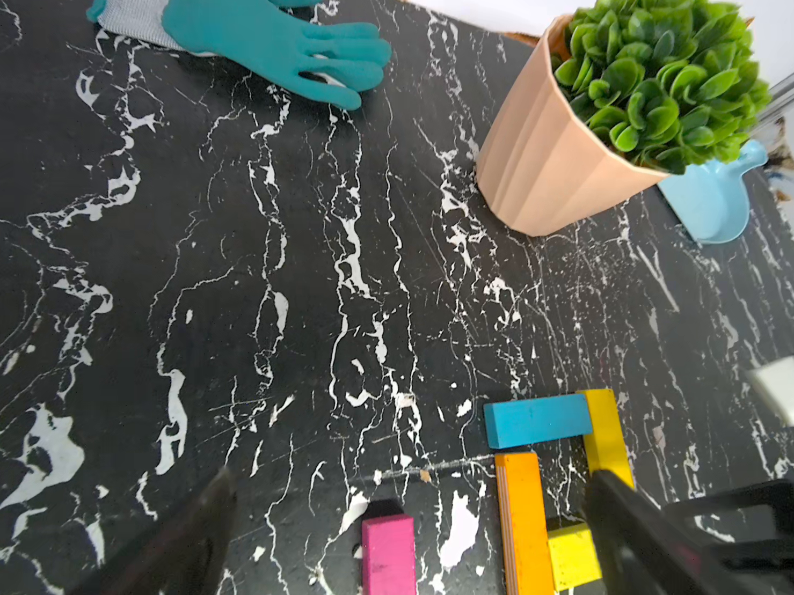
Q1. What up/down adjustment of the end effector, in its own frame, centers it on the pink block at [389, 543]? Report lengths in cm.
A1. Down: 13.3 cm.

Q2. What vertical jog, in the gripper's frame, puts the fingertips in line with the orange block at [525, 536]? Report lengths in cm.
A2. Down: 16.1 cm.

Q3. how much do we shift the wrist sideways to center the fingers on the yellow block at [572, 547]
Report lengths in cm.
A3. Right: 10.9 cm.

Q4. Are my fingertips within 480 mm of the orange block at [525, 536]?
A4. Yes.

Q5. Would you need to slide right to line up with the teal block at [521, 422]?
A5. Yes.

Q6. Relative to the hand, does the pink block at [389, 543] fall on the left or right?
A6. Left.

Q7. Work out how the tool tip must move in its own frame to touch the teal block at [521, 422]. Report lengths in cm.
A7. Right: 7.9 cm; down: 11.7 cm; forward: 13.4 cm.

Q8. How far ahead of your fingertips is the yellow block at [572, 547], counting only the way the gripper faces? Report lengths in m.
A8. 0.085 m.

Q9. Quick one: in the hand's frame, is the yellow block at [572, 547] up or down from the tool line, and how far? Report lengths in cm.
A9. Down: 17.7 cm.

